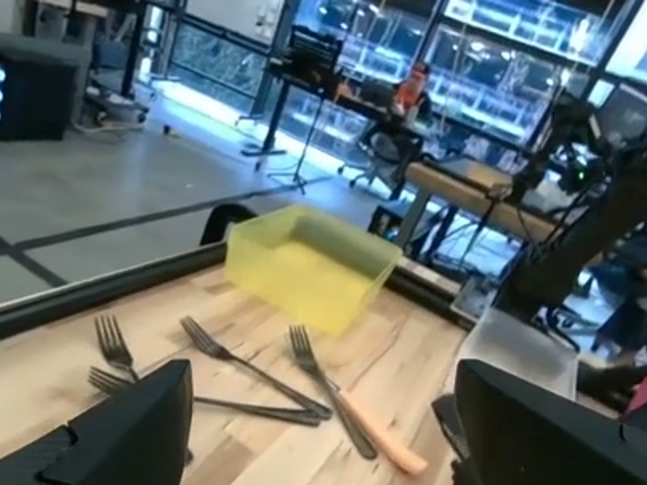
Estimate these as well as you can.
Is the fingertip distance to the dark fork near (210, 346) shorter than 80 centimetres? Return a boolean. -> True
Sideways distance, fingertips to the orange handle? Roughly is fine. Spell it out. -> Right: nine centimetres
In this picture, how far from the camera is the orange handle? Roughly is fine. Spell it out. -> Forty-seven centimetres
